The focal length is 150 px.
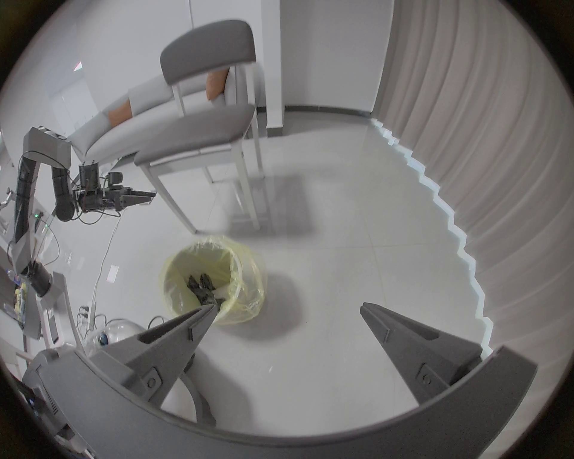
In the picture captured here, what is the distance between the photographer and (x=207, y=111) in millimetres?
489

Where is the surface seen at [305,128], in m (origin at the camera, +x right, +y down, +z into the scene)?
(0.176, -0.971, 1.316)

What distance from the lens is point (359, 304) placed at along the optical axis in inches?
20.50

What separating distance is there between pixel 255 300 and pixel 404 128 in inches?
66.85

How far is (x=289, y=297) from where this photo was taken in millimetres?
547

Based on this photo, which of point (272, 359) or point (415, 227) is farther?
point (415, 227)

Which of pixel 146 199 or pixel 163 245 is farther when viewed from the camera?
pixel 146 199

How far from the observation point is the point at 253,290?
1.150 feet

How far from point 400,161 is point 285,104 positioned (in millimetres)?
1404

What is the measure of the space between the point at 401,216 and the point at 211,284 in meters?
0.96

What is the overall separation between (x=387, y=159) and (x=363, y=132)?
49.8 centimetres

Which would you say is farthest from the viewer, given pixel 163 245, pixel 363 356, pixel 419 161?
pixel 419 161

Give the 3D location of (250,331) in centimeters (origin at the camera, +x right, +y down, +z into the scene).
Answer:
(-13.0, 35.8, 48.1)

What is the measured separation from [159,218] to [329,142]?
1359 millimetres

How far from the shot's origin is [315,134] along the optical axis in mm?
1233

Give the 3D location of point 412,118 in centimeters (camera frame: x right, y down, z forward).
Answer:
(106.9, -94.6, 90.7)

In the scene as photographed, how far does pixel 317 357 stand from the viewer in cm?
42.9

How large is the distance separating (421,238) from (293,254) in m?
0.69

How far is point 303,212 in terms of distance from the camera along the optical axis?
2.487 feet

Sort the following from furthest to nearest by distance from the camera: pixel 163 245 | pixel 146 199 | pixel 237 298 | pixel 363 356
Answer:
pixel 146 199 → pixel 163 245 → pixel 363 356 → pixel 237 298

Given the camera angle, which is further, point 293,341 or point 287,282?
point 287,282

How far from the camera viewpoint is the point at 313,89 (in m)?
1.36

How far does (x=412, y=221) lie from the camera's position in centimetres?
71.6
